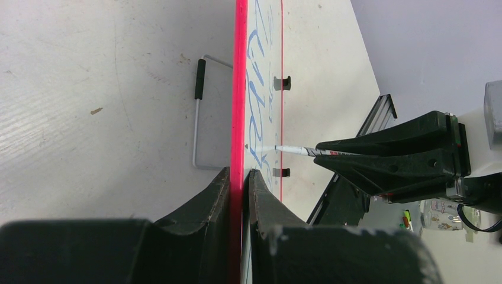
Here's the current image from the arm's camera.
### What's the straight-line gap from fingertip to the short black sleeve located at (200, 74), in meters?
0.228

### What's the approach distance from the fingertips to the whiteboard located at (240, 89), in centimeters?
1.4

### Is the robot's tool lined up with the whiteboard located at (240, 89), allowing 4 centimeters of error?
nope

